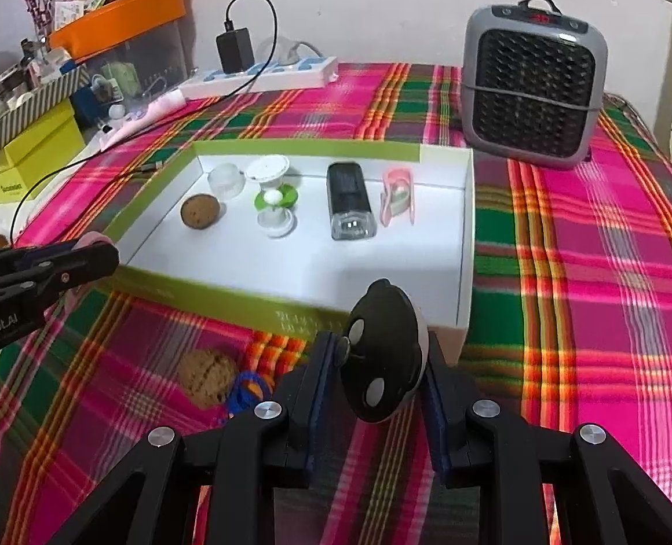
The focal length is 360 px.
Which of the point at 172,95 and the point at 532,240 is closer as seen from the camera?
the point at 532,240

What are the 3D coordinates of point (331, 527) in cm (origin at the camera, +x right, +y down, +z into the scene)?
(-0.5, 10.7, 12.2)

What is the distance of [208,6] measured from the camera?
516mm

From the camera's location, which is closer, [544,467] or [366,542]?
[544,467]

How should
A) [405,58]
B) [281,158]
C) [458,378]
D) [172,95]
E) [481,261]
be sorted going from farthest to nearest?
[405,58]
[172,95]
[281,158]
[481,261]
[458,378]

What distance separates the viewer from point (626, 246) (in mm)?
191

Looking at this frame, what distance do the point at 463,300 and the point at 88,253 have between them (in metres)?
0.190

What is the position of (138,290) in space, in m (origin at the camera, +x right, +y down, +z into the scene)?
(-0.130, 0.013, 0.208)

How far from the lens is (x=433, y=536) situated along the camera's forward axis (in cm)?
11.3

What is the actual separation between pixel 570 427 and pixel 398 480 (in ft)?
0.276

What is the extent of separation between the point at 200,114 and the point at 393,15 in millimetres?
342

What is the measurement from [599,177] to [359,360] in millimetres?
282

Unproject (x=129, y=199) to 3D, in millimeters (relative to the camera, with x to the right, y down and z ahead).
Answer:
(-210, -70, 311)

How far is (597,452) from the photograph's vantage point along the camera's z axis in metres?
0.053

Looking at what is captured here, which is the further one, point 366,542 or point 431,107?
point 431,107

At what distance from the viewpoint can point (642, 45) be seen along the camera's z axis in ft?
1.069

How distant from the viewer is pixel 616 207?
21.6 centimetres

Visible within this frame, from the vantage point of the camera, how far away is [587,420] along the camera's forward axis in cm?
12.8

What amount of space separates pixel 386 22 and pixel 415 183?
40.7 cm

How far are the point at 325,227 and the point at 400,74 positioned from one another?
0.331 m

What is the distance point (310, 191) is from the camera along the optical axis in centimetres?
26.6

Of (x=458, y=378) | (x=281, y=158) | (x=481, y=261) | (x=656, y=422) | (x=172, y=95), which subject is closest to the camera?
(x=458, y=378)

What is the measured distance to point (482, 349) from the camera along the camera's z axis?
0.544 feet
